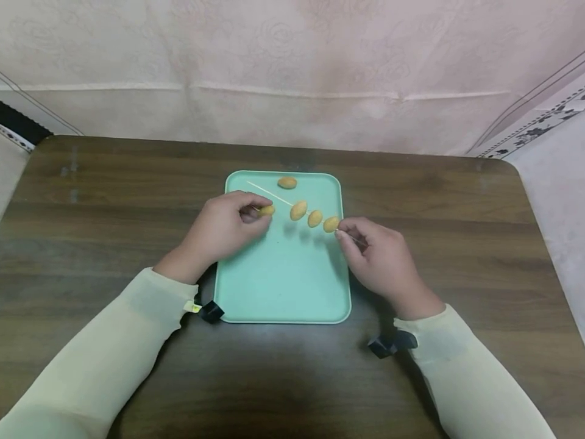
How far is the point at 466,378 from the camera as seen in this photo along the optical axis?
1.205ft

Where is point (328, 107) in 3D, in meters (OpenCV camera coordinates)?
(0.060, -0.209, 0.488)

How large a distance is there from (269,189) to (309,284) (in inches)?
8.10

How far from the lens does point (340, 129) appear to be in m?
0.554

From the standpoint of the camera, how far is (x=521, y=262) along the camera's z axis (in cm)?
55.0

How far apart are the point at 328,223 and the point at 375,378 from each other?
0.272m

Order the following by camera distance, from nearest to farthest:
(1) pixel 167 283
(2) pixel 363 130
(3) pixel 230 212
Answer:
(1) pixel 167 283
(3) pixel 230 212
(2) pixel 363 130

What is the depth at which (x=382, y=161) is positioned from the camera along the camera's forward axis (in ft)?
2.081

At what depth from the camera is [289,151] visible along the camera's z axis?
619mm

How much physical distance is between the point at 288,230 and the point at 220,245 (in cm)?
16.5

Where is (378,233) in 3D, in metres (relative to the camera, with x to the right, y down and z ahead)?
(0.119, 0.022, 0.407)

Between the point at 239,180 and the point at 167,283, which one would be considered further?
the point at 239,180

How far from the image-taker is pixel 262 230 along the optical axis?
0.441 metres

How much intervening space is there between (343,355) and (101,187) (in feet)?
1.772

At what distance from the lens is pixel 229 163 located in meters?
0.587

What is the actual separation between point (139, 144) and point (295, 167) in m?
0.327

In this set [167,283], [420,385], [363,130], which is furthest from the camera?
[363,130]

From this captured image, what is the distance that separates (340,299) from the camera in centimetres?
47.7

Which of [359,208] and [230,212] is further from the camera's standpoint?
[359,208]

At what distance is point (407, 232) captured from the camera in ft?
1.810

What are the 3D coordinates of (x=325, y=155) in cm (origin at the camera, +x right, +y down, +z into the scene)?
(7.1, -15.2, 62.6)

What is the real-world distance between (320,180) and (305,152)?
0.318 feet
